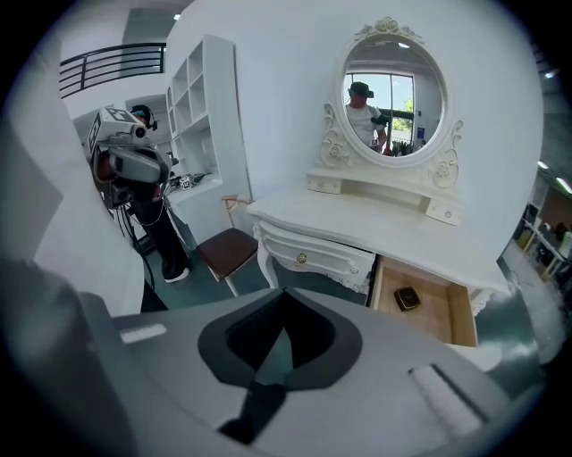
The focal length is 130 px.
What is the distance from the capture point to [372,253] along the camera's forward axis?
0.351 m

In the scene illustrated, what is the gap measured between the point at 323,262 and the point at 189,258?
1.646 meters

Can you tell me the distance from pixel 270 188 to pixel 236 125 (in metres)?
0.607

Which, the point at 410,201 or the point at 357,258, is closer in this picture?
the point at 357,258

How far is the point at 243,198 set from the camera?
3.119 feet

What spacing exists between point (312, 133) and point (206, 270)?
5.033 ft

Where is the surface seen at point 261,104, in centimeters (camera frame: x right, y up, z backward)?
(-17.7, 86.2, -75.6)

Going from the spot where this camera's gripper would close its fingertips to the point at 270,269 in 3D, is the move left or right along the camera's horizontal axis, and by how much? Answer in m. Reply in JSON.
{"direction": "left", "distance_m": 0.092}

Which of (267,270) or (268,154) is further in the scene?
(268,154)

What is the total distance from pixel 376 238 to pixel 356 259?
0.281ft

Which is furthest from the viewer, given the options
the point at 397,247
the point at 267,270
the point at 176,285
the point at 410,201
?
the point at 176,285

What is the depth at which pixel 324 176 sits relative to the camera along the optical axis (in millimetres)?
608

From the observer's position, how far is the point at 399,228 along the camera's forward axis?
378mm

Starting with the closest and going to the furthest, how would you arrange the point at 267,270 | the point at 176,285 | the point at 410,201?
the point at 410,201 < the point at 267,270 < the point at 176,285

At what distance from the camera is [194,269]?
1287 mm

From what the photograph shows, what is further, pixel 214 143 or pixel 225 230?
pixel 225 230

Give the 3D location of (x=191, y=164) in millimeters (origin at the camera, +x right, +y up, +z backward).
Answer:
(-1124, 735, -1329)

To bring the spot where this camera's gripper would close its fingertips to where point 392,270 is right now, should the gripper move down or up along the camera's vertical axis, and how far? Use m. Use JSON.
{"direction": "down", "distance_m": 0.110}

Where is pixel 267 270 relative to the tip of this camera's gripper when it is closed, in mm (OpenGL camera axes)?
(-105, -207, -674)

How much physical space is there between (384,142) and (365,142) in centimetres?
9.2

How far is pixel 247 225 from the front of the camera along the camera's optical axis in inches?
51.77

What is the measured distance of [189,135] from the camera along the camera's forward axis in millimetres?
1155

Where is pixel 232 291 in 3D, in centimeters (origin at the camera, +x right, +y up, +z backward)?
(-36.8, -44.6, -83.9)

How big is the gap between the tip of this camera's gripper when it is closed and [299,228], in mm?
337

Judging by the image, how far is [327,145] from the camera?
24.83 inches

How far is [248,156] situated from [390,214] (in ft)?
3.700

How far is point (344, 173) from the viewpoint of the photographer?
599 mm
